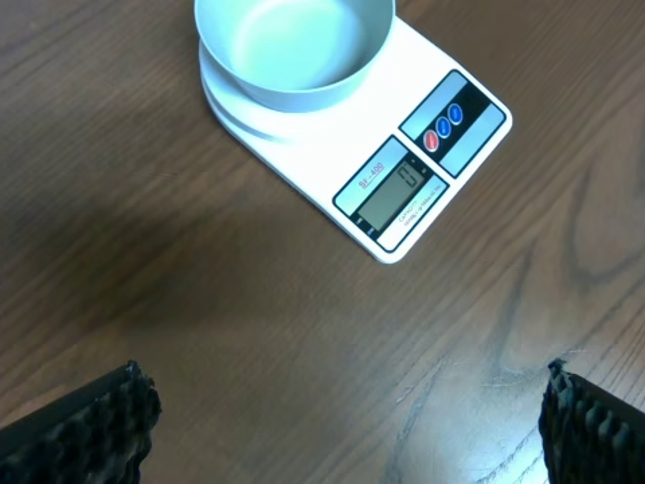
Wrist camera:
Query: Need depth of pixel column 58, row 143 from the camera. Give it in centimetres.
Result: 33.5 centimetres
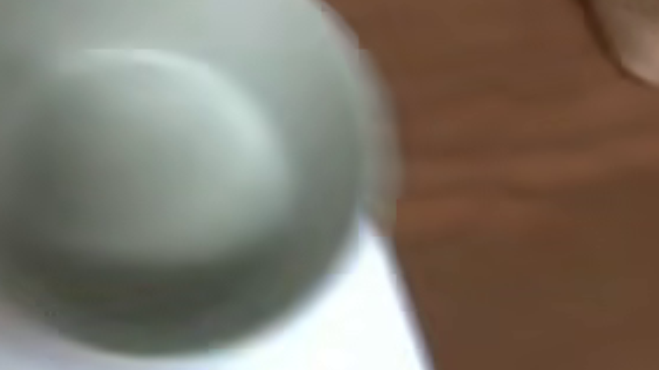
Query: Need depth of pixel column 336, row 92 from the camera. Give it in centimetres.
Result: 22.0 centimetres
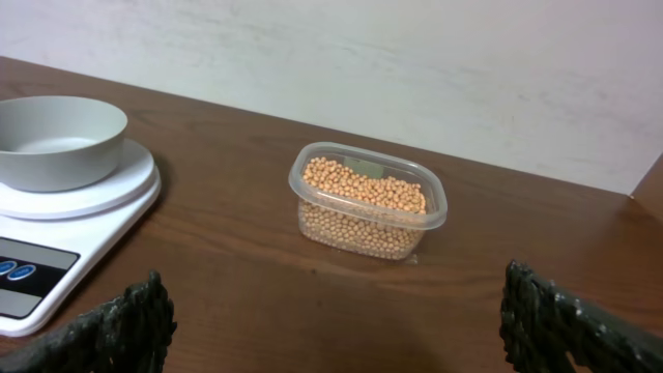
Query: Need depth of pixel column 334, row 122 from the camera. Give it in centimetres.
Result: 62.3 centimetres
